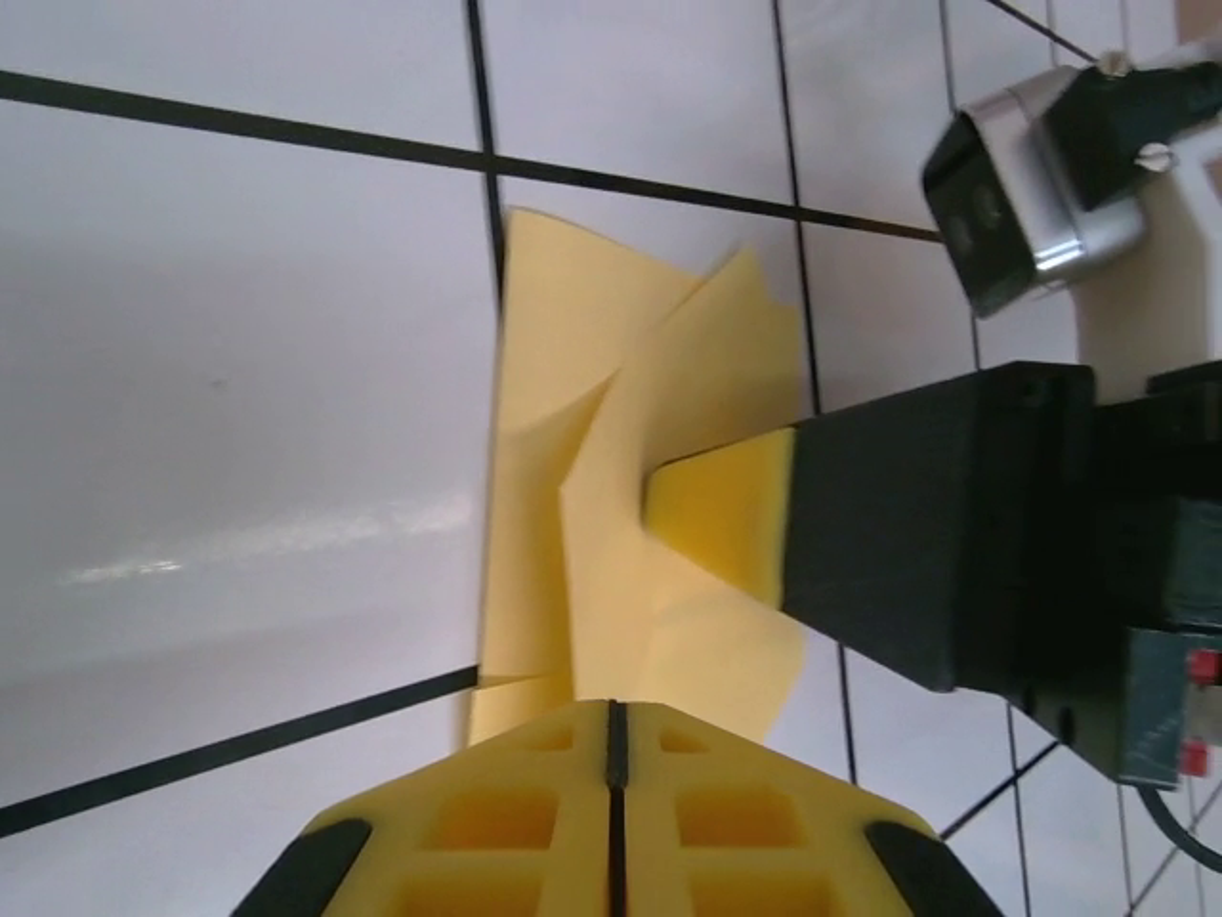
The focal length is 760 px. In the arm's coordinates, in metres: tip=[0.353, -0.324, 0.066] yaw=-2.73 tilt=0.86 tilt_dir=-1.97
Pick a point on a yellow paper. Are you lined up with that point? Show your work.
Yellow paper: pixel (575, 383)
Where the gripper would land, going straight down: (415, 671)
Offset right in the picture ≈ 0.035 m
Offset up in the picture ≈ 0.057 m
Picture right, in the arm's axes = (cos(yaw), sin(yaw)) = (cos(-2.73), sin(-2.73)) = (-0.916, -0.400)
Picture up, in the arm's axes = (-sin(yaw), cos(yaw)) = (0.400, -0.916)
Move = offset right × picture right + offset up × picture up = 0.035 × (-0.916, -0.400) + 0.057 × (0.400, -0.916) = (-0.009, -0.066) m
Target = tip + move = (0.353, -0.324) + (-0.009, -0.066) = (0.344, -0.390) m
Length of the move = √((-0.009)² + (-0.066)²) = 0.067 m
Lined up (within 0.02 m)? 0.067 ≥ 0.02, so no
